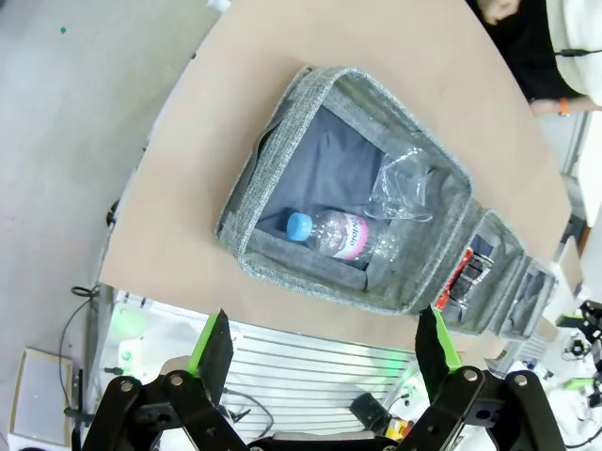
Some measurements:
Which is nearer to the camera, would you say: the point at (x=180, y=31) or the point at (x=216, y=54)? point at (x=216, y=54)
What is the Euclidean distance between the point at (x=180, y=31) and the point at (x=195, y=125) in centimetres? 89.5
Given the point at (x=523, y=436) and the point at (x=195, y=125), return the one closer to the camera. point at (x=523, y=436)
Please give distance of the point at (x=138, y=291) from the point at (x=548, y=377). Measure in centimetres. 291.6
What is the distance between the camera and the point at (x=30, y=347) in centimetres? 100.6
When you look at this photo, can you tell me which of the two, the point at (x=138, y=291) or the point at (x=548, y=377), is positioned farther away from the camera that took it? point at (x=548, y=377)
